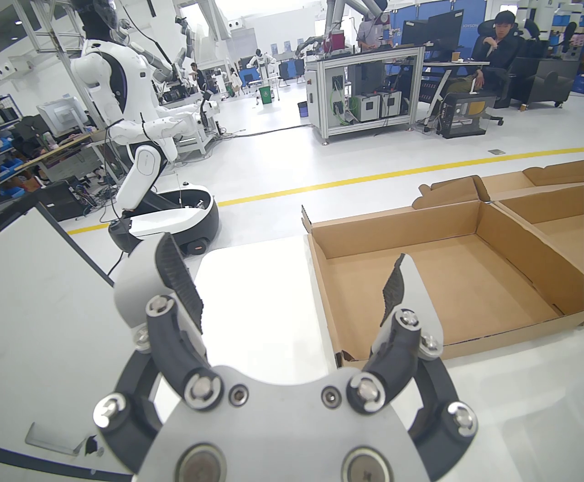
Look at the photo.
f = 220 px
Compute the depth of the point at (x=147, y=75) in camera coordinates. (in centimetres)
Roughly 111.2 centimetres from the viewpoint.
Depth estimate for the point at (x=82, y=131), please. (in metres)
It's roughly 2.929 metres from the lens.
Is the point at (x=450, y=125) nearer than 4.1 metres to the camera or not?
yes
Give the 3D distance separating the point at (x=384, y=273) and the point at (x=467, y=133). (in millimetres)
It comes to 3165 millimetres.
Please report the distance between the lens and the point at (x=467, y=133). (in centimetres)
That's 242.3 centimetres.
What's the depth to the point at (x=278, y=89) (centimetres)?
Around 589.8 centimetres.
